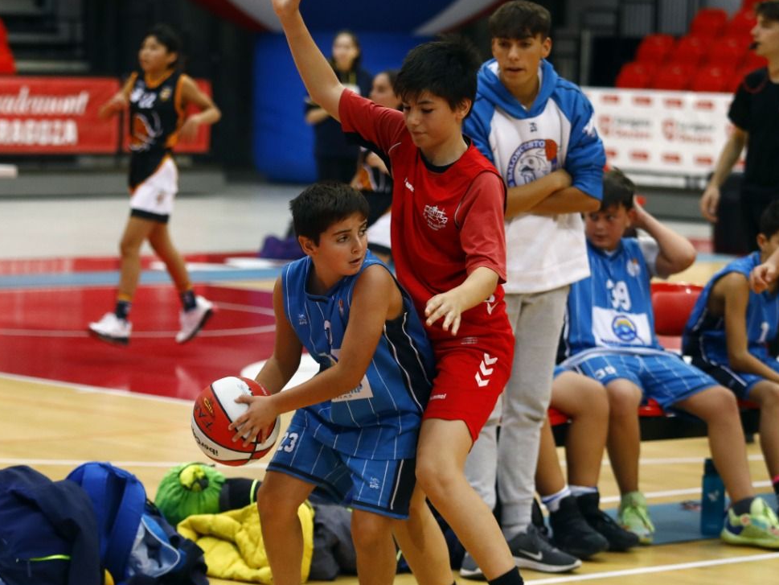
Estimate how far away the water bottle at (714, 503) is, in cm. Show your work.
Edges: (711, 459), (706, 537)
Actual size across the line of sight ≈ 31.0 cm
Size in pixels = √((711 − 706)² + (537 − 459)²) = 78 px
Focal length ≈ 1900 px
Depth = focal length × actual size / size in pixels = 1900 × 31.0 / 78 = 755.1 cm
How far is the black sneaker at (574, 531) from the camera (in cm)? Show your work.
Edges: (560, 499), (599, 553)
Actual size across the line of sight ≈ 24.0 cm
Size in pixels = √((599 − 560)² + (553 − 499)²) = 67 px
Depth = focal length × actual size / size in pixels = 1900 × 24.0 / 67 = 680.6 cm
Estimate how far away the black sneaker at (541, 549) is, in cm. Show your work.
Edges: (517, 533), (571, 573)
Actual size across the line of sight ≈ 23.5 cm
Size in pixels = √((571 − 517)² + (573 − 533)²) = 67 px
Depth = focal length × actual size / size in pixels = 1900 × 23.5 / 67 = 666.4 cm
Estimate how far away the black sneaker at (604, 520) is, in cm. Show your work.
Edges: (579, 493), (628, 550)
Actual size across the line of sight ≈ 28.1 cm
Size in pixels = √((628 − 579)² + (550 − 493)²) = 75 px
Depth = focal length × actual size / size in pixels = 1900 × 28.1 / 75 = 711.9 cm
